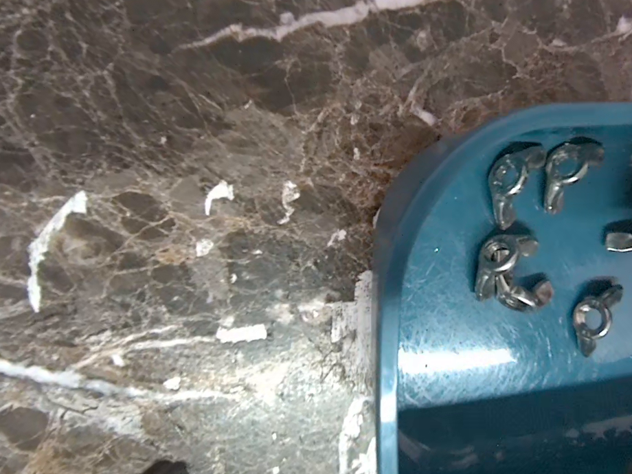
(1) In the actual world, point (229, 90) is how far from point (40, 172) (meters)? Round it.
Solution: ~0.06 m.
(2) Need the farther of point (40, 172) and point (317, 466) from the camera.
Solution: Point (317, 466).
(3) Hey, which is nearer the camera, point (472, 407) or point (229, 90)?
Solution: Point (229, 90).
(4) How far is point (573, 280) located from point (472, 407) (meters)? Round it.
Solution: ~0.07 m.
(5) Roughly how far is point (108, 313) from point (270, 271) in the actual scene (meters)? Round it.
Solution: ~0.06 m.
